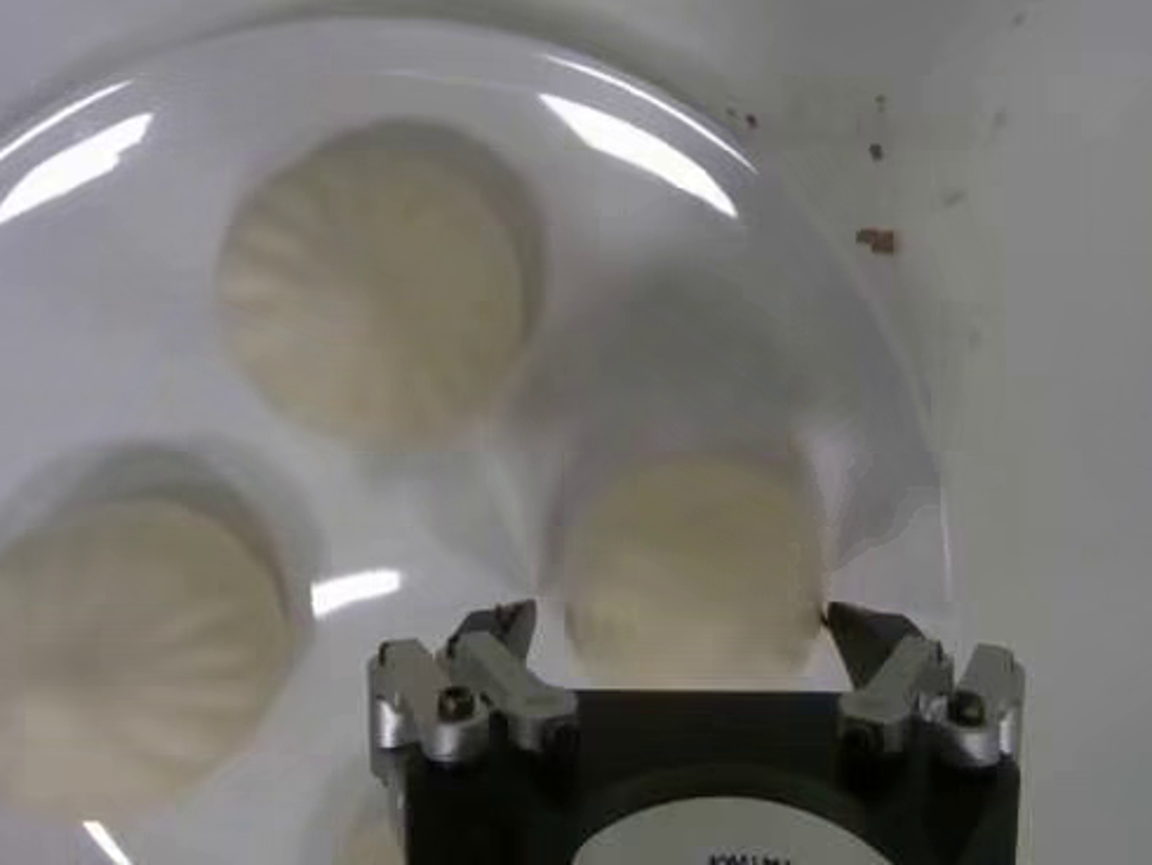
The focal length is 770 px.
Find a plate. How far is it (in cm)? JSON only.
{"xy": [71, 398], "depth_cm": 21.0}
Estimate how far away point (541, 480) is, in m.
0.239
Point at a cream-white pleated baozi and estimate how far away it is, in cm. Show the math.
Position in the image: (109, 649)
Edges: (49, 527), (171, 797)
Size in pixels = sqrt((171 - 49)^2 + (797 - 527)^2) = 296 px
True size ≈ 7.6 cm
Distance = focal length * true size / size in pixels = 770 * 7.6 / 296 = 19.8 cm
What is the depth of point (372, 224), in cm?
21.8
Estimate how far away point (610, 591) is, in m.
0.246
